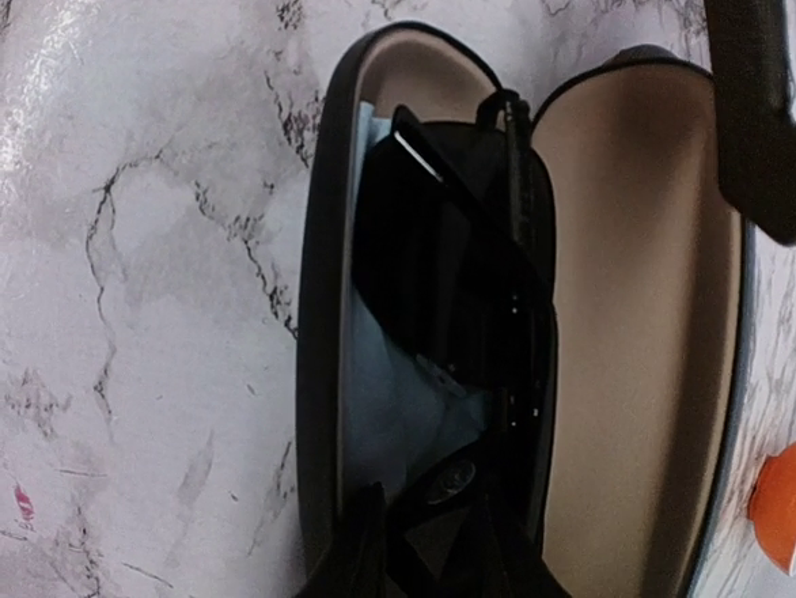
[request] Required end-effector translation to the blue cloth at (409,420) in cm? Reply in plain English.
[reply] Approximately 0.4 cm to the left, 1.9 cm up and 0.8 cm forward.
